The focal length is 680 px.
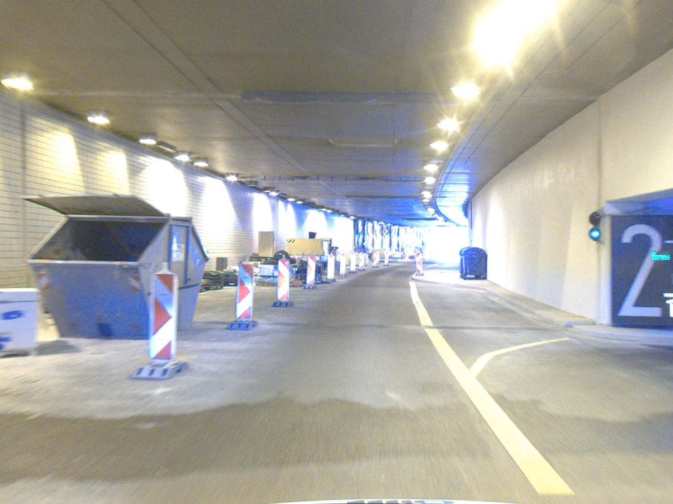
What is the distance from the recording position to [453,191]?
35.8m

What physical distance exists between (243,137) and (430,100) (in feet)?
24.2

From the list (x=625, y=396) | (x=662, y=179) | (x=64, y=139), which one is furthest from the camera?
(x=64, y=139)

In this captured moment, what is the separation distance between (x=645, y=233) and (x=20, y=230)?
12301 mm

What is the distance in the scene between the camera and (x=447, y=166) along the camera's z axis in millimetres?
23493

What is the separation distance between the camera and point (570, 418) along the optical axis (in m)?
6.30

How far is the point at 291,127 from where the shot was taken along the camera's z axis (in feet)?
57.6

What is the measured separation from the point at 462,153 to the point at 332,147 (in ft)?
13.8

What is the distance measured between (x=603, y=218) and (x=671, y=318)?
2.18 meters

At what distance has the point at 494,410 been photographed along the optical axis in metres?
6.61

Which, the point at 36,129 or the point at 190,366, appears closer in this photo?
the point at 190,366

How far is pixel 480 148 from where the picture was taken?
20.1 meters

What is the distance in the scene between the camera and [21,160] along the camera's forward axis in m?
14.0

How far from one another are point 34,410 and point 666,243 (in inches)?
432

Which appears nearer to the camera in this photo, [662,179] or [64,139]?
[662,179]

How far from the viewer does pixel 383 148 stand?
68.4 ft

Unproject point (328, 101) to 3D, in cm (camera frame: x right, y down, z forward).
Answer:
(-15, -289, 1365)

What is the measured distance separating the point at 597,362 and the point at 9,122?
1159 centimetres

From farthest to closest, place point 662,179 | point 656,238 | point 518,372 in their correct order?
point 656,238 → point 662,179 → point 518,372

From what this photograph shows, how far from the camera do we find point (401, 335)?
39.6 feet

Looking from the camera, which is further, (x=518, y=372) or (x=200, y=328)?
(x=200, y=328)

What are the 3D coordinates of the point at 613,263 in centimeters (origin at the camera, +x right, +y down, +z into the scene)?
(537, 21, 1296)

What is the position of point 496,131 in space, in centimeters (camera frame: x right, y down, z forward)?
(413, -296, 1734)
